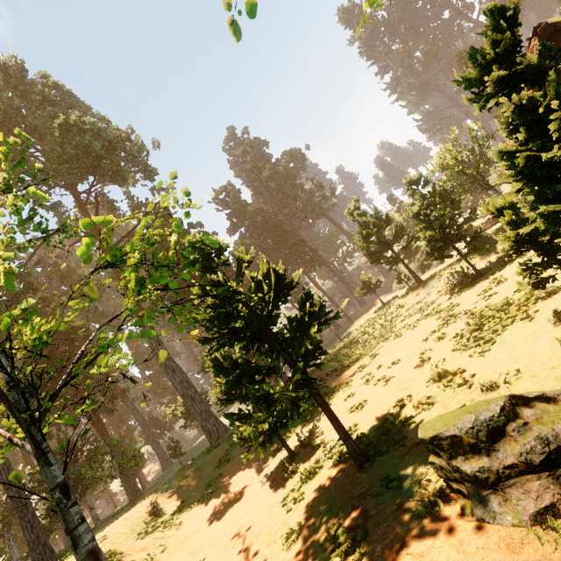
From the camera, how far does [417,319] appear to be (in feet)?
62.4

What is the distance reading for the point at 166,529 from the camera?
44.8 ft

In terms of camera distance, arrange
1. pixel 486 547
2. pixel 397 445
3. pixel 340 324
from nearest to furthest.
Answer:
pixel 486 547 → pixel 397 445 → pixel 340 324

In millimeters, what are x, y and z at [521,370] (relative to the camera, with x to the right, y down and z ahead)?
(6025, 2250, 7023)

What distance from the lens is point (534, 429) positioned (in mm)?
4230

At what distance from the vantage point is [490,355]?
28.5ft

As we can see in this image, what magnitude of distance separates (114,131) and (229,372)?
112 feet

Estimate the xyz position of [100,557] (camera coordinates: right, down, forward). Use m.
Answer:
(-3.18, 4.90, 4.95)

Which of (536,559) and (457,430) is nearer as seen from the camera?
(536,559)

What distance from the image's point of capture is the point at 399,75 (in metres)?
78.8

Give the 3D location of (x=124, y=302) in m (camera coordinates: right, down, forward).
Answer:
(-3.56, 0.51, 6.38)

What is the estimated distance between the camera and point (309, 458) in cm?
1126

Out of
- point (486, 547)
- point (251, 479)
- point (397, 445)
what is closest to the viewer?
point (486, 547)

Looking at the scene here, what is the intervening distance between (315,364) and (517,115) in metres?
7.77

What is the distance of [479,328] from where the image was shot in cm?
1088

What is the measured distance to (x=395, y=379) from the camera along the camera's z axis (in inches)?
490

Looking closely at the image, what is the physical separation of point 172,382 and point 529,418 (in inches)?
1025

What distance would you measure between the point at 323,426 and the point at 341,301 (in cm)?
5850

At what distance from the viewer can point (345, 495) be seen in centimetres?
739

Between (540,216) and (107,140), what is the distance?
33568mm

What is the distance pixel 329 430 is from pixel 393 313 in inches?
647

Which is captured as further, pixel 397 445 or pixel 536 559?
pixel 397 445

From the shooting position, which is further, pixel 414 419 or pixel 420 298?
pixel 420 298
